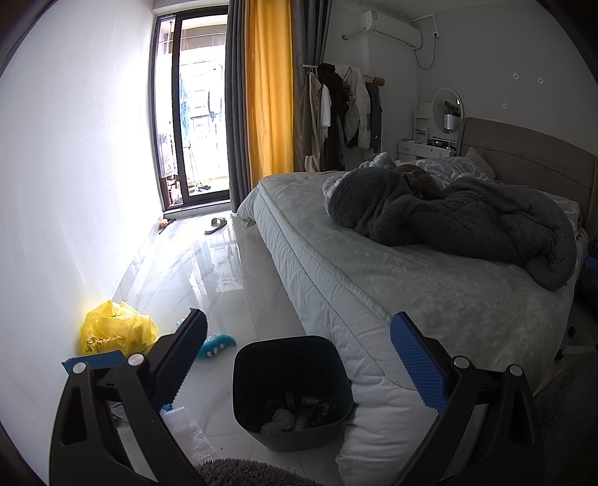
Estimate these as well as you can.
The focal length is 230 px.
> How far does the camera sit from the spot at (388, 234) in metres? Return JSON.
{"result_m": 0.50}
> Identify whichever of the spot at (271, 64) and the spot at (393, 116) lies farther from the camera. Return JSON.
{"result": "spot at (393, 116)"}
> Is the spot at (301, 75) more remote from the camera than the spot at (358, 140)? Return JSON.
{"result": false}
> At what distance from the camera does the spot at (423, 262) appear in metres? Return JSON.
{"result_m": 0.45}
